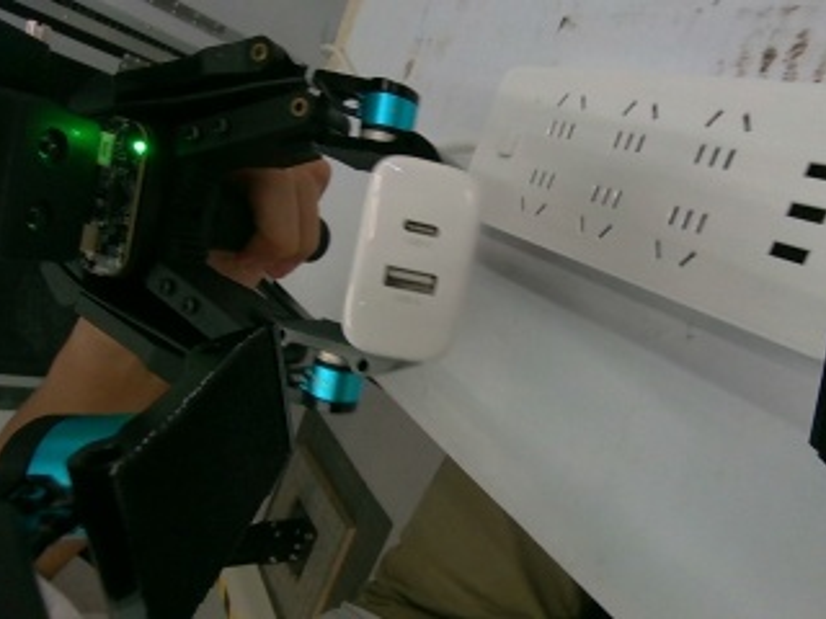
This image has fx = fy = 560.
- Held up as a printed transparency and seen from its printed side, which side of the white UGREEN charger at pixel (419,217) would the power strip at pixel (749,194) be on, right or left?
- Right.
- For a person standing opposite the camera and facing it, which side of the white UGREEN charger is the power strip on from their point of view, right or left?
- Left.
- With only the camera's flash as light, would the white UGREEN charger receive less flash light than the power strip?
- No.
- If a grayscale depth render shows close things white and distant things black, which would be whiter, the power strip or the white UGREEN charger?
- The white UGREEN charger.
